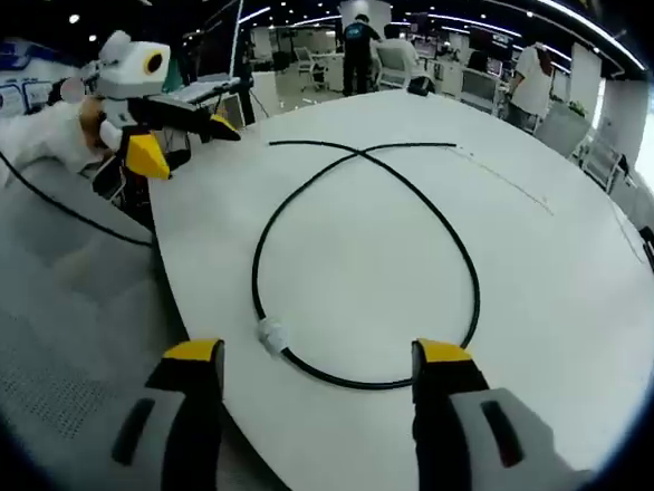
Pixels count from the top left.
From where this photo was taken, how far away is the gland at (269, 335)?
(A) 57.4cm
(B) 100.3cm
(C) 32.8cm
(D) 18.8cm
D
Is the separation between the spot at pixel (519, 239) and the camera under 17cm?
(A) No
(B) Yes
A
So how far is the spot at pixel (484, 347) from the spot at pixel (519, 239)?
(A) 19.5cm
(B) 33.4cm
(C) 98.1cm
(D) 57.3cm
A
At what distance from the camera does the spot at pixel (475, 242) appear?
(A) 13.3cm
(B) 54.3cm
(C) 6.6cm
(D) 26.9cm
D
